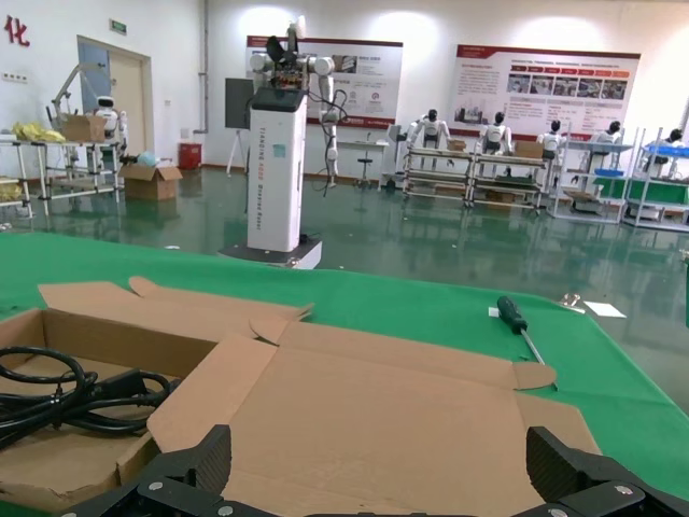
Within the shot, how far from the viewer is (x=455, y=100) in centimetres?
616.5

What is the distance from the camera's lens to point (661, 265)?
3.968m

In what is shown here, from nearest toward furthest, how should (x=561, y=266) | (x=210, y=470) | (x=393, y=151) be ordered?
(x=210, y=470) < (x=561, y=266) < (x=393, y=151)

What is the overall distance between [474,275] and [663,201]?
3364 millimetres

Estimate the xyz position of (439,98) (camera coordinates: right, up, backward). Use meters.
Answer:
(1.370, 2.394, -6.196)

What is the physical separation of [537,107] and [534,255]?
304.2 cm

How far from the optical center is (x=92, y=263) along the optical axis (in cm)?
78.3

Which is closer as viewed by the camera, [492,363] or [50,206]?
[492,363]

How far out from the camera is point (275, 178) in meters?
2.486

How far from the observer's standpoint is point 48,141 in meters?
4.059

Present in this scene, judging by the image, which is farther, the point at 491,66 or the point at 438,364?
the point at 491,66

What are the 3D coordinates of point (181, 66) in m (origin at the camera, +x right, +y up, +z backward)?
(-2.525, 2.973, -6.386)

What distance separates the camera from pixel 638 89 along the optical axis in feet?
18.480

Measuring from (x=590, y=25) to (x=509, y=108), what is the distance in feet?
4.652

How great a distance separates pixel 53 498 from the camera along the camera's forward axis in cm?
26.1

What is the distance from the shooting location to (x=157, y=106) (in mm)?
6172

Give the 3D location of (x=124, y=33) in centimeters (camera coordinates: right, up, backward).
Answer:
(-294.9, 301.0, -552.7)

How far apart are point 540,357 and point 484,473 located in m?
0.299

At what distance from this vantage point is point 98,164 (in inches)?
192.38

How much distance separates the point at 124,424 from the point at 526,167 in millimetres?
6098

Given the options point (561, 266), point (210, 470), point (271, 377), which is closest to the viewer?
point (210, 470)

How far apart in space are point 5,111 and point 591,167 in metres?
7.038

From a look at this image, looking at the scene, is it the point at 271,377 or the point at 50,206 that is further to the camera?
the point at 50,206
